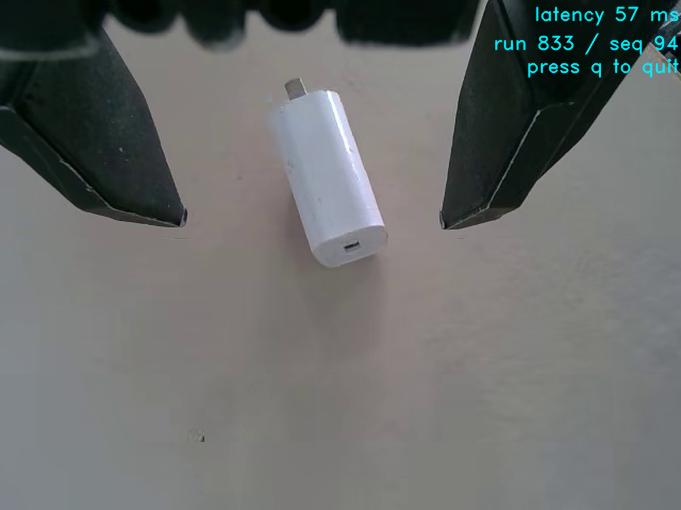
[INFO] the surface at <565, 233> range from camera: 6 inches.
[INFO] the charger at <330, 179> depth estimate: 5 inches.
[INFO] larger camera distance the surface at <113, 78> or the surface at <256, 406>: The surface at <256, 406>.
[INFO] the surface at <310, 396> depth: 6 inches.
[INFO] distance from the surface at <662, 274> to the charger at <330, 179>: 5 inches.
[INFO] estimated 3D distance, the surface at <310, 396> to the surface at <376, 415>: 1 inch.
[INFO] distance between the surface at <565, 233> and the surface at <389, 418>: 3 inches.
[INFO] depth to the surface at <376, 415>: 6 inches.
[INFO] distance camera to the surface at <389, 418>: 5 inches.
